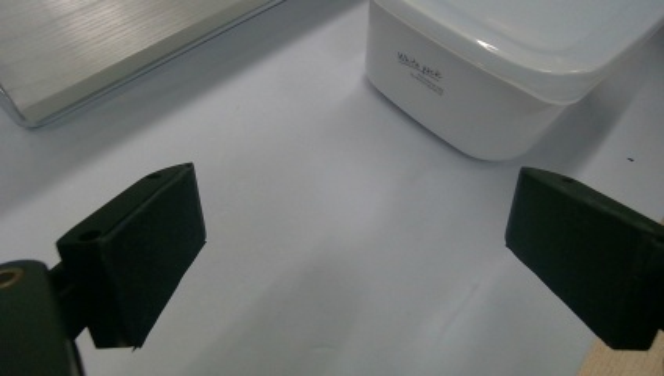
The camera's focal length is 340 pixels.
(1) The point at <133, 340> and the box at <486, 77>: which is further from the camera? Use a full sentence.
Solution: Of the point at <133, 340> and the box at <486, 77>, the one farther from the camera is the box at <486, 77>.
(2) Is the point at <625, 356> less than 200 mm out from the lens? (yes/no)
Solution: yes
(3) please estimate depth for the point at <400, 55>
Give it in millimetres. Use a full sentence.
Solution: From the viewpoint of this photo, the point at <400, 55> is 165 mm away.
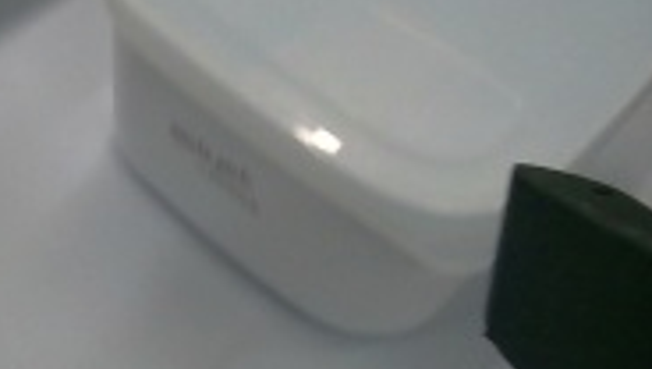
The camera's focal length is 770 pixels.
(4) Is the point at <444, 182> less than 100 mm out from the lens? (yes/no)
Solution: no
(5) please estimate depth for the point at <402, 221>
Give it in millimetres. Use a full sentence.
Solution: From the viewpoint of this photo, the point at <402, 221> is 149 mm away.
